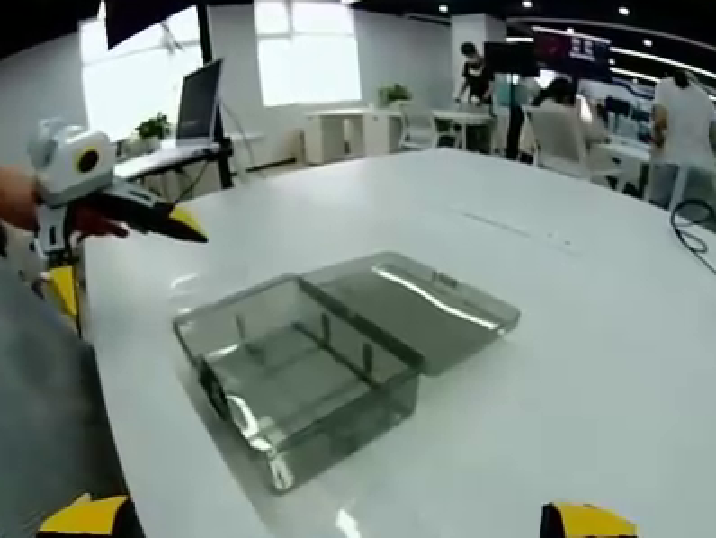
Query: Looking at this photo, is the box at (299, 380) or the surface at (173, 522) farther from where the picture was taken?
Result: The box at (299, 380).
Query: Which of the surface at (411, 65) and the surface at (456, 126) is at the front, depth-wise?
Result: The surface at (456, 126).
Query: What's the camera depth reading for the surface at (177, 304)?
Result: About 0.40 metres.
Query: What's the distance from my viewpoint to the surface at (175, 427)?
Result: About 0.23 metres.
